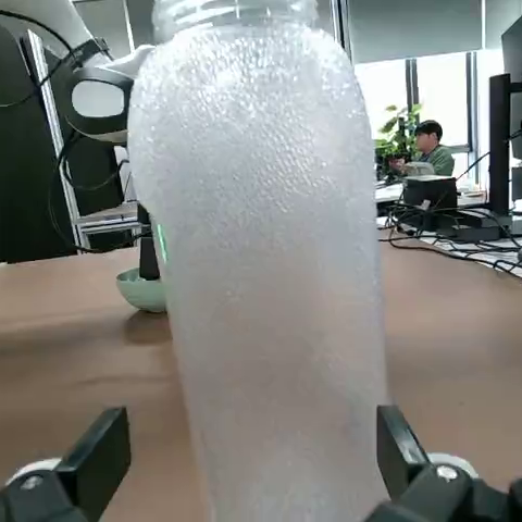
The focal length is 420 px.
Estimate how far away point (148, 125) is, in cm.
12.7
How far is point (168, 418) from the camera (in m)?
0.34
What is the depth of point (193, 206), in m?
0.13
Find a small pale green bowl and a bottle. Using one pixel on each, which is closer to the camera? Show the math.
Small pale green bowl: at (144, 294), depth ≈ 57.6 cm
Bottle: at (250, 144), depth ≈ 12.3 cm
Depths: 12.3 < 57.6
Answer: bottle
